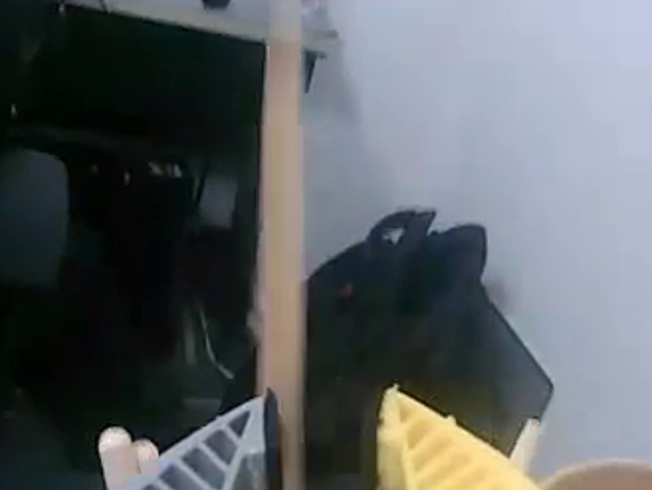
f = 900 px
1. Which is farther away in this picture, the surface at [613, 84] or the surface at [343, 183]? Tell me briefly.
The more distant is the surface at [343, 183].
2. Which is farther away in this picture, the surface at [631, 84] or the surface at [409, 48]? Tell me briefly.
The more distant is the surface at [409, 48].
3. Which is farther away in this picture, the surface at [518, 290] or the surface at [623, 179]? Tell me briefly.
The more distant is the surface at [518, 290].
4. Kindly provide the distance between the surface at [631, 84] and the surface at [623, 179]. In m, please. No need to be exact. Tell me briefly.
Around 0.11 meters.
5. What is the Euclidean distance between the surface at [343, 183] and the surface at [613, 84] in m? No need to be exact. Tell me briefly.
Somewhere around 0.60 meters.
